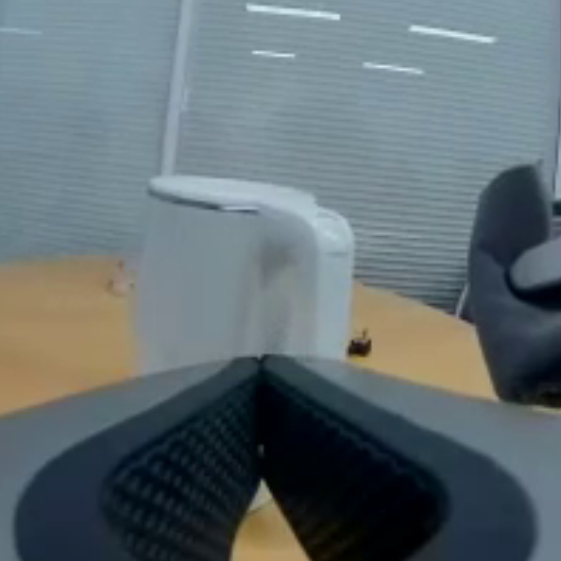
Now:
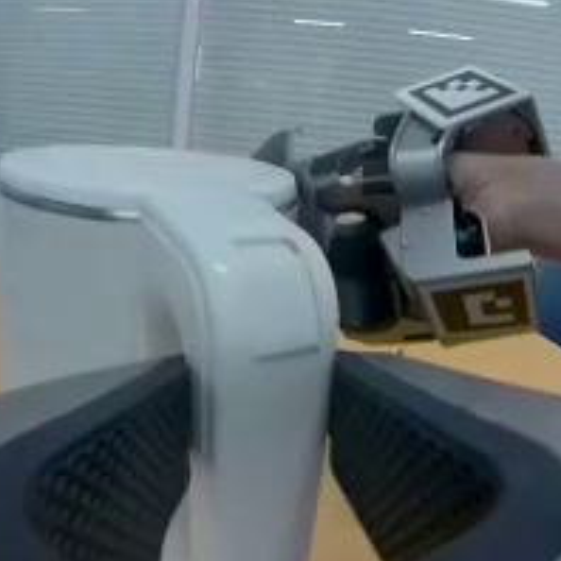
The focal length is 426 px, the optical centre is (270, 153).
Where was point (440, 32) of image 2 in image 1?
[391, 65]
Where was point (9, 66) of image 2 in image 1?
[6, 89]
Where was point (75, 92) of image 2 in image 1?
[70, 114]
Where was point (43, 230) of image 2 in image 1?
[199, 211]
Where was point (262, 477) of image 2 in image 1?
[336, 299]
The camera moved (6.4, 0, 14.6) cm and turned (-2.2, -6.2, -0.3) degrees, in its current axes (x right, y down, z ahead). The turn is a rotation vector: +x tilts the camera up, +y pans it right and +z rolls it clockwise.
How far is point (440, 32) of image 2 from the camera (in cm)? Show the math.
Match in image 1: (391, 65)
Lens distortion: too large to triangulate
Estimated depth ≈ 93.0 cm
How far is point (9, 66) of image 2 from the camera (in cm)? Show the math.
Match in image 1: (6, 89)
Lens distortion: too large to triangulate
Estimated depth ≈ 103.1 cm
